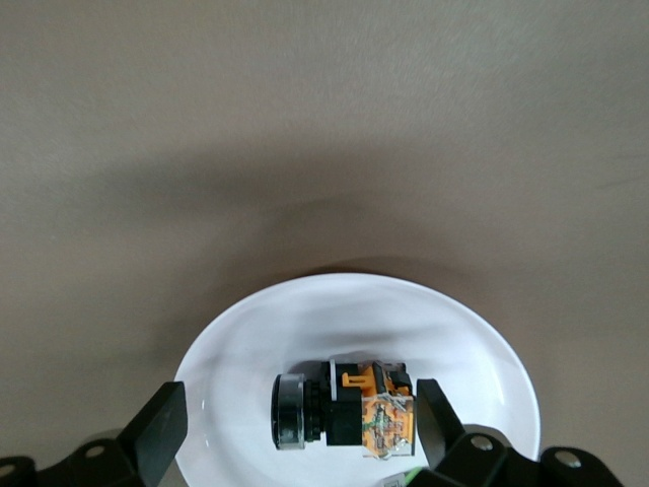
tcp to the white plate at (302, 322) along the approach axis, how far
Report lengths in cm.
Roughly 3.0 cm ahead of the tips.
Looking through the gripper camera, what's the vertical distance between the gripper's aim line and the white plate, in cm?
I'd say 1.9 cm up.
